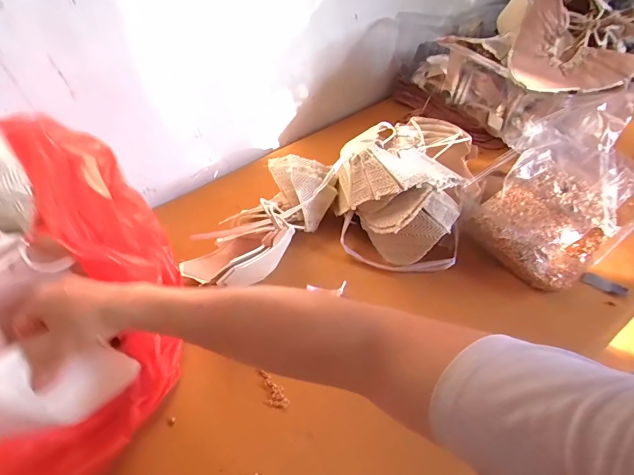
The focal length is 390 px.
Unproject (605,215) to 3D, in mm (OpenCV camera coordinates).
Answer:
(389, -29, 523)

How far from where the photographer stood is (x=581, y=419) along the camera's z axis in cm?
18.3

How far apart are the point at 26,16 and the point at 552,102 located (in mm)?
695

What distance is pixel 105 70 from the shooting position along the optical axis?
54.5cm

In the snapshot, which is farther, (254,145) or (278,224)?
(254,145)

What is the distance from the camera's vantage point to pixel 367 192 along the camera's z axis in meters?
0.53

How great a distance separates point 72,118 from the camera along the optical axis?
0.54m

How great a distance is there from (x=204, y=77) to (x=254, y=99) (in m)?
0.10

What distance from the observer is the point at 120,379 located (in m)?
0.43

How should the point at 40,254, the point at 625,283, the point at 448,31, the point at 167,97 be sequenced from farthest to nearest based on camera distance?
the point at 448,31
the point at 167,97
the point at 625,283
the point at 40,254

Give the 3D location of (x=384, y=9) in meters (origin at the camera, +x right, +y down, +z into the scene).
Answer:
(0.130, -0.440, 0.749)

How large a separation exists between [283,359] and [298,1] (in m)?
0.61

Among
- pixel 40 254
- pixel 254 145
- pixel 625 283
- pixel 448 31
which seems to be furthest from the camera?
pixel 448 31

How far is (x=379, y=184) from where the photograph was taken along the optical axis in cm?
52.6

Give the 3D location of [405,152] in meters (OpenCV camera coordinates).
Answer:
(0.129, -0.122, 0.562)

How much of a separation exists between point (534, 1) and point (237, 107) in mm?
495

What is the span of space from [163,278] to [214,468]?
9.30 inches

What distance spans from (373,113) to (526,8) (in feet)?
1.12

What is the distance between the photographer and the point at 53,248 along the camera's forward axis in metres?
0.40

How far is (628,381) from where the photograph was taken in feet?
0.63

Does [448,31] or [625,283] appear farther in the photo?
[448,31]

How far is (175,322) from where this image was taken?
1.047 feet

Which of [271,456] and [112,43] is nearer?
[271,456]
